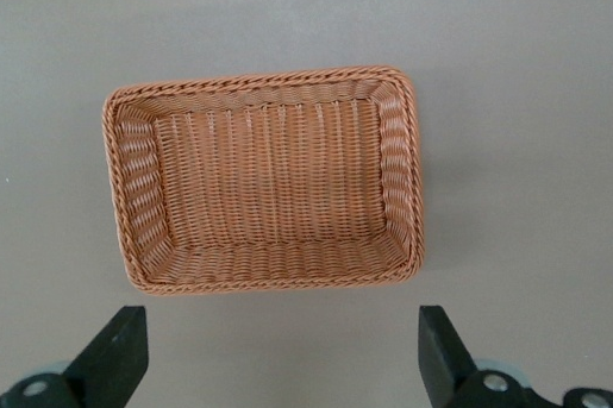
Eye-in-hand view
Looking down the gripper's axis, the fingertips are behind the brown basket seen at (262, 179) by 40.1 cm.
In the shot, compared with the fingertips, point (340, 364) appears lower.
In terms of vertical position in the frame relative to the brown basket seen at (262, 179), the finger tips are further down.
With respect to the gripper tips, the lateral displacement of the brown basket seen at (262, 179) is 5.2 cm to the left.
